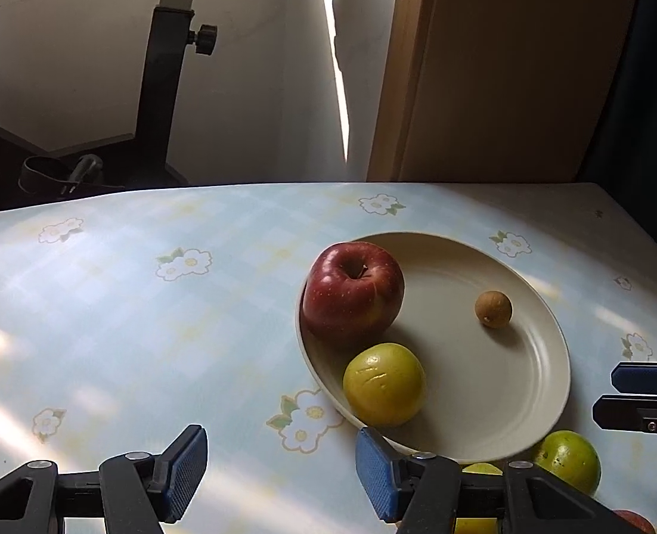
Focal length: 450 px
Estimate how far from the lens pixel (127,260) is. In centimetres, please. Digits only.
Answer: 33.4
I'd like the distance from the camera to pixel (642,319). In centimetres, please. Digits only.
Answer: 36.2
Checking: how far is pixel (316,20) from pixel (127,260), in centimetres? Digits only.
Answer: 58.5
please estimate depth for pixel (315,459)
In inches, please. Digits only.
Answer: 9.1
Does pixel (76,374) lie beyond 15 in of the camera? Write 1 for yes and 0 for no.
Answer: 0
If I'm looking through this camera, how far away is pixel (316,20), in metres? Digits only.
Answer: 0.702
